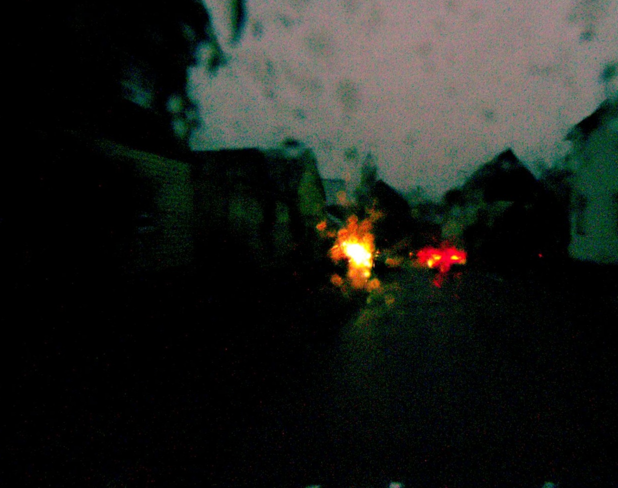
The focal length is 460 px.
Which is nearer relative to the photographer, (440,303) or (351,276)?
(440,303)

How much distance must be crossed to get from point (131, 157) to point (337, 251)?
100.0 feet

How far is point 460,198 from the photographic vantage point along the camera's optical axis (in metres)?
47.9

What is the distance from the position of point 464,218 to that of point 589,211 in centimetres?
2561

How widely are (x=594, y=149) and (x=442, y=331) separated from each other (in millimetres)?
10308

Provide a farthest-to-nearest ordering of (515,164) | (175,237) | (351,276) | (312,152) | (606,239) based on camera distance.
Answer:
(515,164) → (312,152) → (351,276) → (606,239) → (175,237)

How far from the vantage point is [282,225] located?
2158cm

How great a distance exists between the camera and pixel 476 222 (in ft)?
129

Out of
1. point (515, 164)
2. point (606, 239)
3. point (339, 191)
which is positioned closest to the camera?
point (606, 239)

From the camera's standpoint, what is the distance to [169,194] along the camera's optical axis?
1196 cm

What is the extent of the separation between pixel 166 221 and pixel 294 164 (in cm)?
2114

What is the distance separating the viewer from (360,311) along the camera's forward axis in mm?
12515

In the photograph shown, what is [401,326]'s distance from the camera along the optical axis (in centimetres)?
988

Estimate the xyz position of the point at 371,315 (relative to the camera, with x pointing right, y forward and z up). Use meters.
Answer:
(1.62, 11.55, -1.84)

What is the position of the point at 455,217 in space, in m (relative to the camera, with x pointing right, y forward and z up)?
(15.43, 46.13, 2.86)

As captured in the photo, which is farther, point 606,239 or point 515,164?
point 515,164

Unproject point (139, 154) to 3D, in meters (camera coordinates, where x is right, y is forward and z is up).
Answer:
(-3.58, 10.89, 1.95)

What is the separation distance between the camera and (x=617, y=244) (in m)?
12.5

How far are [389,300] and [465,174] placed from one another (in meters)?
26.2

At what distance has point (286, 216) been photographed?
22.1 metres

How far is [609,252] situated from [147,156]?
13.4 meters

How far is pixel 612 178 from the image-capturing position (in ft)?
42.4

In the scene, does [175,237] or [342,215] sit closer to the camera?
[175,237]
